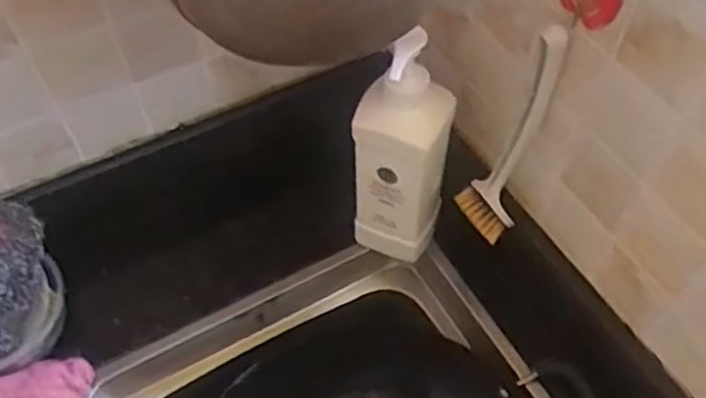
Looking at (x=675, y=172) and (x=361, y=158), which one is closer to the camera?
(x=675, y=172)

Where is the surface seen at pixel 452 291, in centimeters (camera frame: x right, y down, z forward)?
(11.2, 10.4, 76.1)

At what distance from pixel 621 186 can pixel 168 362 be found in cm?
48.0

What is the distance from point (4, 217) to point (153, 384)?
228 millimetres

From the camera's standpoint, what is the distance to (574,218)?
2.079 ft

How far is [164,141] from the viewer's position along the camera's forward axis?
743mm

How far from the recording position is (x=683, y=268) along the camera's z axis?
0.519 meters

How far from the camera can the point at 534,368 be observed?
0.694 m

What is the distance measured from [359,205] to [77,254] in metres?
0.316

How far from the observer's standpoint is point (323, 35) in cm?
43.7

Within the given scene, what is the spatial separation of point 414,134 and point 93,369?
39.5cm

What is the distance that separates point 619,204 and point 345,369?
1.023 feet

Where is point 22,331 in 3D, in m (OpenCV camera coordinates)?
(-0.313, 0.126, 0.651)

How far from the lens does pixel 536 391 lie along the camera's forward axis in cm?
68.9

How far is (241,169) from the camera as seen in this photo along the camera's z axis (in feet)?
2.633

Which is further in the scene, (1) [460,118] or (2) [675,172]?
(1) [460,118]

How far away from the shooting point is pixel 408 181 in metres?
0.661

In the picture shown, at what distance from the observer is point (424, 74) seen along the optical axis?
604mm

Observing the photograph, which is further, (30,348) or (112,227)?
(112,227)

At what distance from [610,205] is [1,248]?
1.779 feet

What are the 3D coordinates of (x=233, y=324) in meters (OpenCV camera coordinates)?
(-0.128, 0.135, 0.732)

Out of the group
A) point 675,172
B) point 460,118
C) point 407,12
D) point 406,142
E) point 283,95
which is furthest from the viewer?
point 283,95

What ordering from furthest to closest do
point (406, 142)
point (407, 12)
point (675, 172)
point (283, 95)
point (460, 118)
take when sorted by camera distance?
point (283, 95) > point (460, 118) > point (406, 142) > point (675, 172) > point (407, 12)
